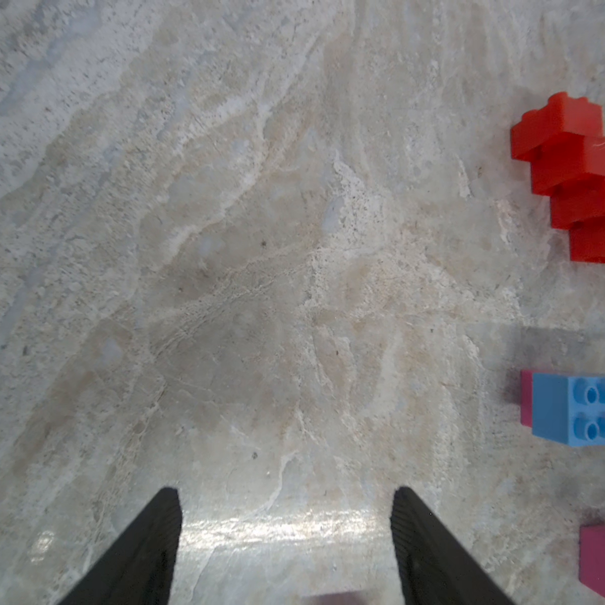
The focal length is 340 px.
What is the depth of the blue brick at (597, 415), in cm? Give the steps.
Actual span: about 3.3 cm
Edge pixels: (596, 444), (599, 375)
Span in pixels = sqrt((599 - 596)^2 + (444 - 375)^2) = 69 px
Distance from the camera = focal length * actual span / span in pixels = 340 * 3.3 / 69 = 16.3 cm
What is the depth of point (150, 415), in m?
0.15
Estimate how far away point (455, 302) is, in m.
0.20
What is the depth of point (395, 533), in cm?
9.2
